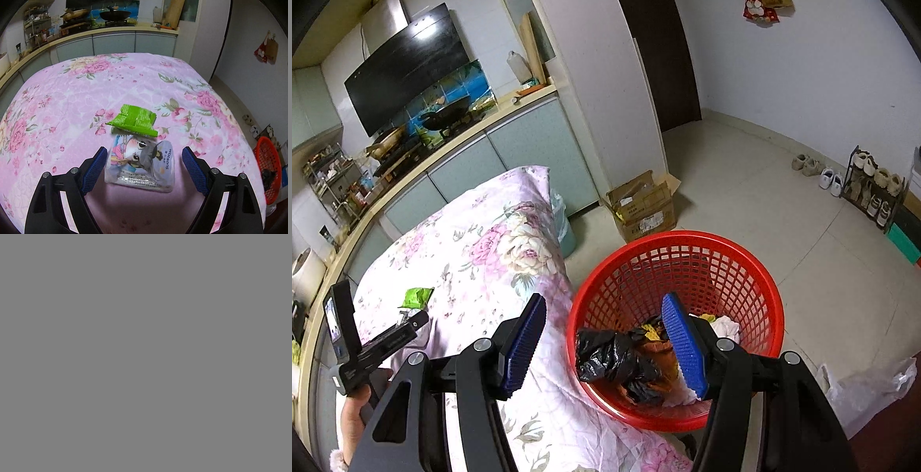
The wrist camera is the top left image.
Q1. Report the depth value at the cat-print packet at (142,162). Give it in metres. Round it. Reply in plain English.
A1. The z-distance from the camera to the cat-print packet at (142,162) is 0.09 m.

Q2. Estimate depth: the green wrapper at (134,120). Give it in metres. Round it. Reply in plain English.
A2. The green wrapper at (134,120) has a depth from the camera of 0.13 m.

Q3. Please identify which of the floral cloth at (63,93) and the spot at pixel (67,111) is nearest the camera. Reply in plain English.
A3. Comparing the floral cloth at (63,93) with the spot at pixel (67,111), the nearer to the camera is the spot at pixel (67,111).

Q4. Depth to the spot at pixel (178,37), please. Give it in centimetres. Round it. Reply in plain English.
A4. The distance from the camera to the spot at pixel (178,37) is 77 cm.

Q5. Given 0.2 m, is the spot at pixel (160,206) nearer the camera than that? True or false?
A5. true

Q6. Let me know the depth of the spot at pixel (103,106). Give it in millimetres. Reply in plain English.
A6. The spot at pixel (103,106) lies at roughly 172 mm from the camera.

